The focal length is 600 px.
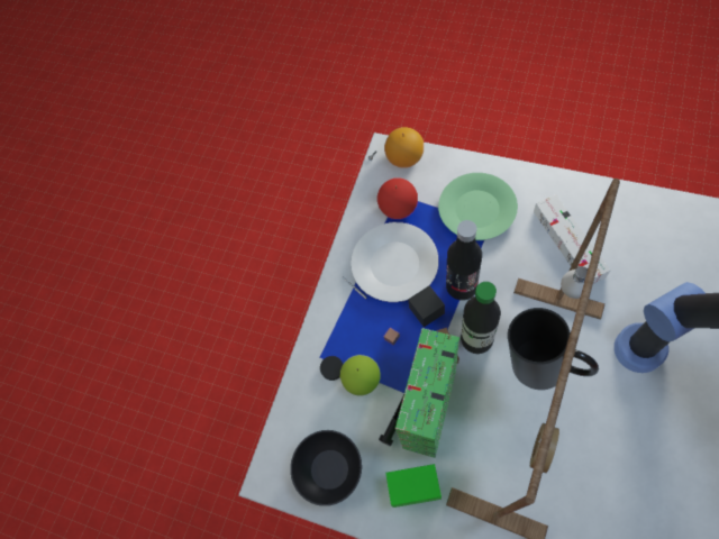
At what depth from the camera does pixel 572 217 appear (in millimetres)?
1140

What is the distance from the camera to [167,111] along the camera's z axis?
2.528 m

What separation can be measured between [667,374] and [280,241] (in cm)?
145.7

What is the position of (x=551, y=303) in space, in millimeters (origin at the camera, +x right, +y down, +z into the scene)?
(353, 63, 1102)

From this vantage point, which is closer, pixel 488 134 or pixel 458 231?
pixel 458 231

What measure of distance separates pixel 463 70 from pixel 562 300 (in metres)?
1.593

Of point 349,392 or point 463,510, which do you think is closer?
point 463,510

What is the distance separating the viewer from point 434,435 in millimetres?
840

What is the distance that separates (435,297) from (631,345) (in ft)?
1.121

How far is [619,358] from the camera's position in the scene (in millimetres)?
1039

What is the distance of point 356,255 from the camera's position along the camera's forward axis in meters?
1.180

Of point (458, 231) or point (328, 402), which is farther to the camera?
point (328, 402)

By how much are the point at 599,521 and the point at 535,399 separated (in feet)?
0.692

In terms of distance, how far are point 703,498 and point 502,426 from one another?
0.324 m

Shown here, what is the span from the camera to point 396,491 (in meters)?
0.948

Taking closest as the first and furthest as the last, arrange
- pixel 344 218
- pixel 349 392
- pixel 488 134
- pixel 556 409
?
1. pixel 556 409
2. pixel 349 392
3. pixel 344 218
4. pixel 488 134

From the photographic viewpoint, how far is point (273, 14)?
2.694 meters

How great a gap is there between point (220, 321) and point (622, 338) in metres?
1.422

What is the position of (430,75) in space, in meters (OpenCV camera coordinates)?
(0.291, -0.791, 2.439)

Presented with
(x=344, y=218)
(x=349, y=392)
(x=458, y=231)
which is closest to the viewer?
(x=458, y=231)

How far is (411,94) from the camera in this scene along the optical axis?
2410 millimetres

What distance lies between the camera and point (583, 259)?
1.101 metres

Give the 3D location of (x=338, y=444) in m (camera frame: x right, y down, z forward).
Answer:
(-0.036, 0.302, 1.034)
